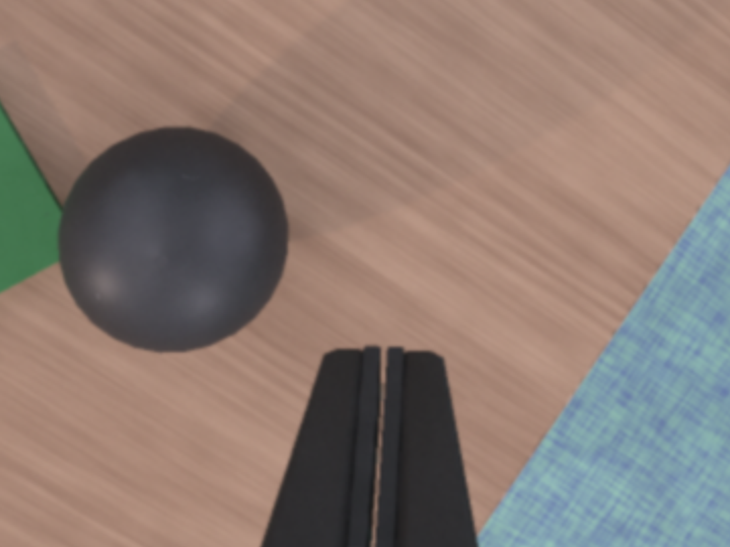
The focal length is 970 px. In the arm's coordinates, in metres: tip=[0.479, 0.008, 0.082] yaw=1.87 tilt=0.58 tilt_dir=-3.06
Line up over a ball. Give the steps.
Ball: at (173, 240)
Going straight down, the gripper lands at: (333, 197)
Offset right in the picture ≈ -0.044 m
Offset up in the picture ≈ -0.002 m
Picture right, in the arm's axes = (cos(yaw), sin(yaw)) = (cos(1.87), sin(1.87)) = (-0.295, 0.956)
Picture up, in the arm's axes = (-sin(yaw), cos(yaw)) = (-0.956, -0.295)
Move = offset right × picture right + offset up × picture up = -0.044 × (-0.295, 0.956) + (-0.002) × (-0.956, -0.295) = (0.015, -0.041) m
New position = tip + move = (0.479, 0.008) + (0.015, -0.041) = (0.494, -0.033) m
Distance to move = √(0.015² + (-0.041)²) = 0.044 m
Already lined up (within 0.02 m)? 0.044 ≥ 0.02, so no
